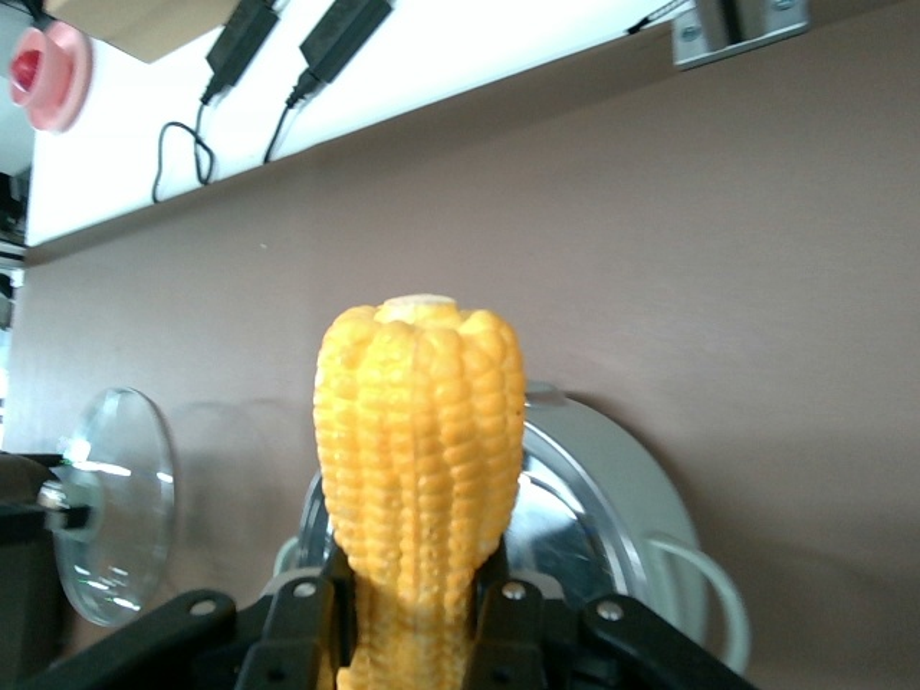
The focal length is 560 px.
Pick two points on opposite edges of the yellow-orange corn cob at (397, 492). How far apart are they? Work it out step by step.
Real size ≈ 4.2 cm
Edge pixels: (325, 492), (515, 492)
Size in the image = 515 − 325 = 190 px
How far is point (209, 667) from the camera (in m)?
0.103
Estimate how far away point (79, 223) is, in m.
0.916
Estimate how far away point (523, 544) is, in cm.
39.4
